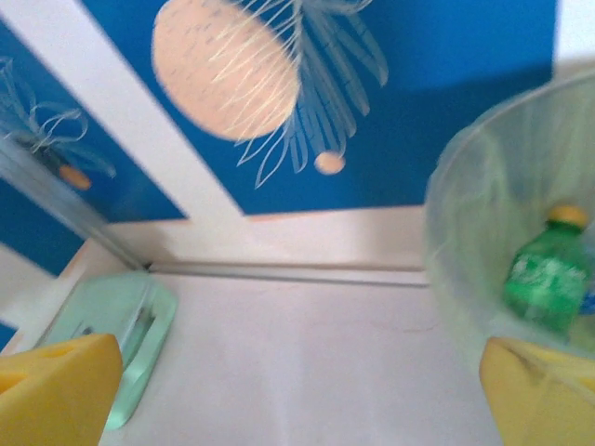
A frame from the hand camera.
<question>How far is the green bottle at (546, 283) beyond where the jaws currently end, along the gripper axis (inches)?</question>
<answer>7.6 inches</answer>
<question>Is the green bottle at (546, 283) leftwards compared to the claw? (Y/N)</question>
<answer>N</answer>
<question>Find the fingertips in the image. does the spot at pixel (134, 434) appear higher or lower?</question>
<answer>lower</answer>
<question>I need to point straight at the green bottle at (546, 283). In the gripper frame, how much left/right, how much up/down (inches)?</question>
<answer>right 8.6 inches, then down 4.7 inches</answer>
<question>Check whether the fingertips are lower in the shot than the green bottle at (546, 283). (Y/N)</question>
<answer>Y</answer>
